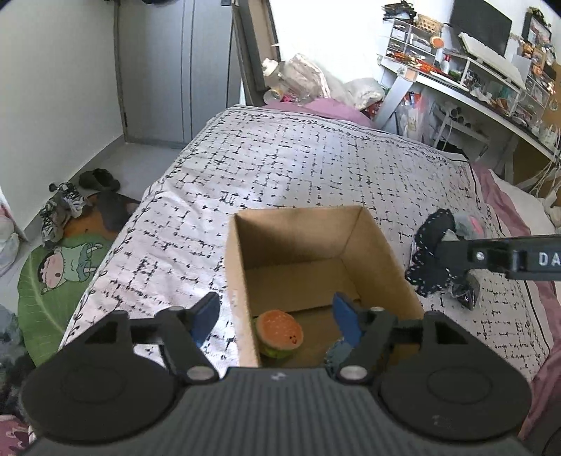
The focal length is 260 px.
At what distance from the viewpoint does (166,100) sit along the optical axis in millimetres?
1221

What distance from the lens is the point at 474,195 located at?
542 mm

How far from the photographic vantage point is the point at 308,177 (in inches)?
19.38

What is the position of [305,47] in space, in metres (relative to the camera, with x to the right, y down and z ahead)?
(0.127, -0.845, 0.955)

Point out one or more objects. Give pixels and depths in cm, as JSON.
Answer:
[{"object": "burger plush", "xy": [278, 332], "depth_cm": 23.8}, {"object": "cardboard box", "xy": [368, 241], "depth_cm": 28.5}]

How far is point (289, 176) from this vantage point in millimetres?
486

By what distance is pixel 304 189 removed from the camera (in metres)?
0.459

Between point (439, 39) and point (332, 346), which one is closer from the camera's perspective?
point (332, 346)

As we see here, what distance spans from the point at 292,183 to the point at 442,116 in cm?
93.4

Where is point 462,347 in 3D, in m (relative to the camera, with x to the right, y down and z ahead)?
(0.057, 0.035, 0.060)

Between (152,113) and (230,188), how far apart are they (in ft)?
4.050

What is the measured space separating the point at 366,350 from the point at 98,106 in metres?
1.606

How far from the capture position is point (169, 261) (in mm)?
322

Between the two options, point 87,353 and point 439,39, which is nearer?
point 87,353

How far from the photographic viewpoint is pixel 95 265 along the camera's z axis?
2.612ft

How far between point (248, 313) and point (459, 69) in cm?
127.1

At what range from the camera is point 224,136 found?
551 millimetres

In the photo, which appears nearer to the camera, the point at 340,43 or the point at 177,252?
the point at 177,252
